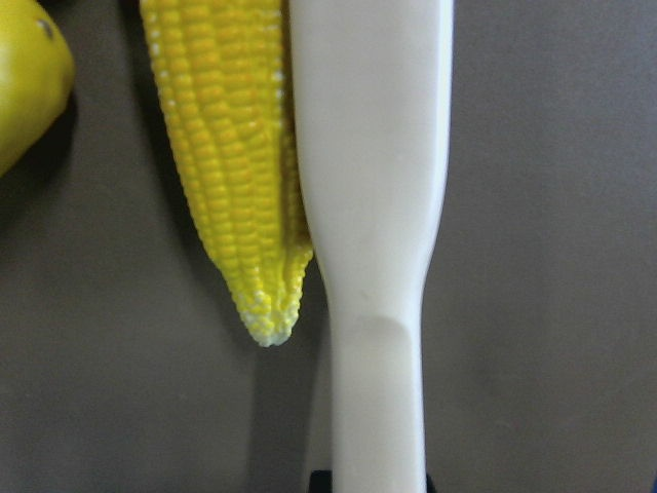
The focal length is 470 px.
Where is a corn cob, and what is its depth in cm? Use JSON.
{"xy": [220, 53], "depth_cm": 12.2}
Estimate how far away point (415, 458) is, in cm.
12.4
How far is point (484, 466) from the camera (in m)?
0.22
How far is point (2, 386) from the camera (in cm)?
18.6
